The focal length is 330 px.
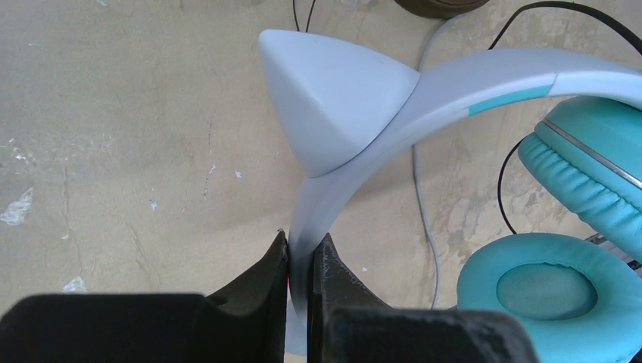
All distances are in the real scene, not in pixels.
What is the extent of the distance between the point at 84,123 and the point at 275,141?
0.467ft

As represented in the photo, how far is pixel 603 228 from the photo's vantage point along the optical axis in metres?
0.11

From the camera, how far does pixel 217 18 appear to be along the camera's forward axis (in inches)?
10.07

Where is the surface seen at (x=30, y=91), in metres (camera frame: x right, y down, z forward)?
(-0.203, -0.064, 0.222)

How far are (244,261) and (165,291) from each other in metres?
0.07

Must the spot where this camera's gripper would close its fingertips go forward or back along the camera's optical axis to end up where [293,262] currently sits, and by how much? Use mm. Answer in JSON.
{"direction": "back", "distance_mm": 38}

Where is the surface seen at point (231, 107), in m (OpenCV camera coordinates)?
(-0.079, -0.065, 0.271)

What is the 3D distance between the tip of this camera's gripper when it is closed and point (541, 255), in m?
0.13

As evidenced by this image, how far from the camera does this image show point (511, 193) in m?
0.41

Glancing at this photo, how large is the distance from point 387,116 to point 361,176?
0.063ft

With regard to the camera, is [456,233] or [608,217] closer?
[608,217]

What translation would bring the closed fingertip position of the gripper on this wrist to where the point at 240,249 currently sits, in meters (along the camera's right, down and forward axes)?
(-0.070, 0.034, 0.146)

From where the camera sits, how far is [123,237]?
0.26m

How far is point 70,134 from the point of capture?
0.23 meters

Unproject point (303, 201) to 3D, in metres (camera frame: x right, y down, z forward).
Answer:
(-0.008, 0.006, 0.114)

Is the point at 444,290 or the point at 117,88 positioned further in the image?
the point at 444,290

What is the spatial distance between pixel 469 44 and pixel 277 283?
1.166 feet

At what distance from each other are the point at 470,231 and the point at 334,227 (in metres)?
0.18

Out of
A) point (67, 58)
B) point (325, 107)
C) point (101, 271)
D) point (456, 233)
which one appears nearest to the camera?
point (325, 107)

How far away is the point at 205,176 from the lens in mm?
273

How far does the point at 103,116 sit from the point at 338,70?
0.733 feet

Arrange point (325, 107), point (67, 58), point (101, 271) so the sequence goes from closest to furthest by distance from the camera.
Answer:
point (325, 107) → point (67, 58) → point (101, 271)

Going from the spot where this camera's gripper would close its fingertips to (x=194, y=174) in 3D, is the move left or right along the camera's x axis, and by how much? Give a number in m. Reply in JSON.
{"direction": "left", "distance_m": 0.101}

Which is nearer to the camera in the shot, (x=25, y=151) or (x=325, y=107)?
(x=325, y=107)

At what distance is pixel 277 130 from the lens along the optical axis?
288mm

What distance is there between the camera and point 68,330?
31 millimetres

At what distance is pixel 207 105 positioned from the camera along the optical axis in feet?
0.87
